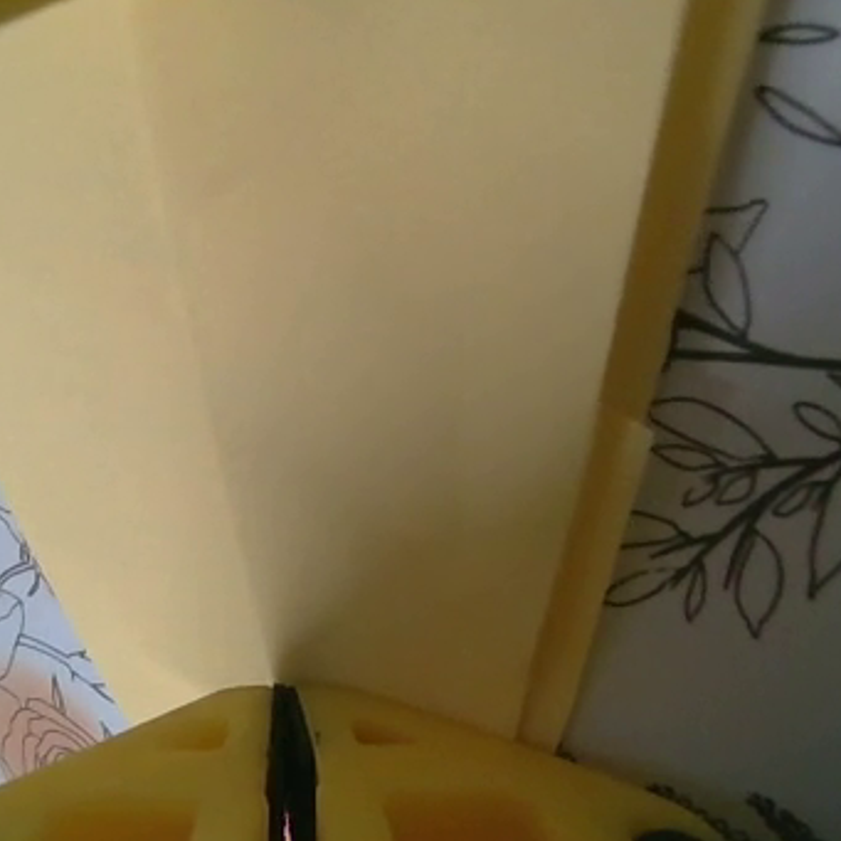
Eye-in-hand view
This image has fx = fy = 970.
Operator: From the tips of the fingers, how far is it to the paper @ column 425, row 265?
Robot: 5.0 cm
